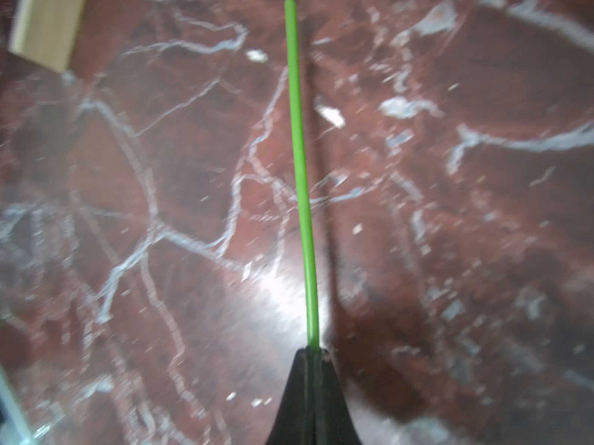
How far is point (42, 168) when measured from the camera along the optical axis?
204 mm

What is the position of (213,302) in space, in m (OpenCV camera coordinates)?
(-0.044, 0.039, 0.136)

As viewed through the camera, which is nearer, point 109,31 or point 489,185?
point 489,185

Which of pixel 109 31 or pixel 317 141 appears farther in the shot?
pixel 109 31

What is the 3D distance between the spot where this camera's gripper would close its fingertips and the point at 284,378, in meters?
0.03

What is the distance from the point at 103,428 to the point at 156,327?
0.282 ft

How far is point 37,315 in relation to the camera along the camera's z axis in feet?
0.68

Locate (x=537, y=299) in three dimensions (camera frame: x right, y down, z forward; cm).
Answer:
(8.1, 2.4, 8.0)

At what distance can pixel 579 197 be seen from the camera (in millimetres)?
75

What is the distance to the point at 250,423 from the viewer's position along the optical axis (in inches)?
5.01

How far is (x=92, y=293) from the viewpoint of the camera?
179mm

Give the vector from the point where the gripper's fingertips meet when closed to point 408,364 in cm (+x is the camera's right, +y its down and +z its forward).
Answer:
(3.8, 0.2, 0.1)

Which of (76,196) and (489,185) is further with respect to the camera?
(76,196)

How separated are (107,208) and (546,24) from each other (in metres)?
0.23

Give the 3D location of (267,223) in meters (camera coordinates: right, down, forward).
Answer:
(-0.014, 0.000, 0.122)

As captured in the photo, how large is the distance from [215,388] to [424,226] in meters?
0.13

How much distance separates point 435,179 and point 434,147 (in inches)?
0.45

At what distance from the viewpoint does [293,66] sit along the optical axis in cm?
10.9

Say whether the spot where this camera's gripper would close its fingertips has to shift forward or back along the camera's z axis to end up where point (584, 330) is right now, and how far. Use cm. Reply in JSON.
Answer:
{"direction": "back", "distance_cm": 2.1}

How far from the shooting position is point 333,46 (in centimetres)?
10.8

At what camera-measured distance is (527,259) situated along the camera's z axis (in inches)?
3.18

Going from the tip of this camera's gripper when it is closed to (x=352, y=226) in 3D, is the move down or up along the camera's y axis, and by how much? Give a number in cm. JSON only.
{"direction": "up", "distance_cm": 4.8}

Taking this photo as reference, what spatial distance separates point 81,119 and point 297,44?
0.17 metres

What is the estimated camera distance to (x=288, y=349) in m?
0.12

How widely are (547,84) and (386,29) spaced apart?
5.9 cm
